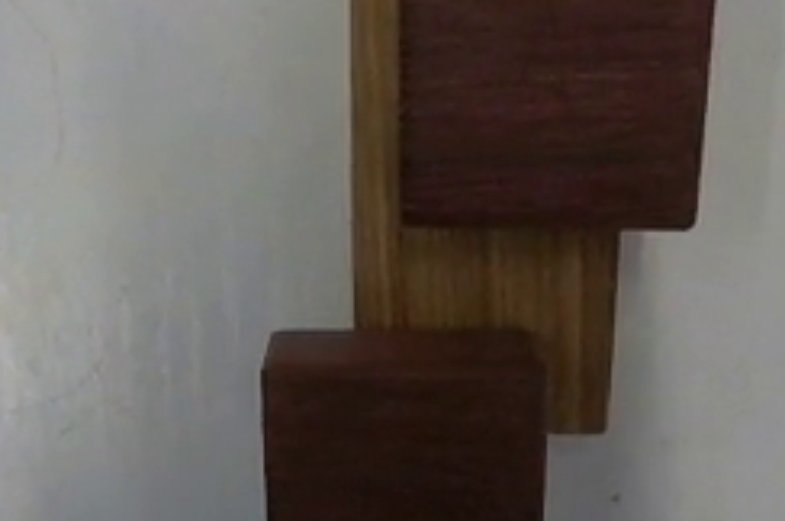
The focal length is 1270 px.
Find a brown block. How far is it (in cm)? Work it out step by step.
Pixel: (406, 435)
Edges: (268, 475), (542, 475)
Span in pixels = 542 - 268 = 274 px
Real span ≈ 2.9 cm
Distance = focal length × real span / span in pixels = 1270 × 2.9 / 274 = 13.4 cm
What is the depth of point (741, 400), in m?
0.162
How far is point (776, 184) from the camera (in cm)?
15.2
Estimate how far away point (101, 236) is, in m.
0.154
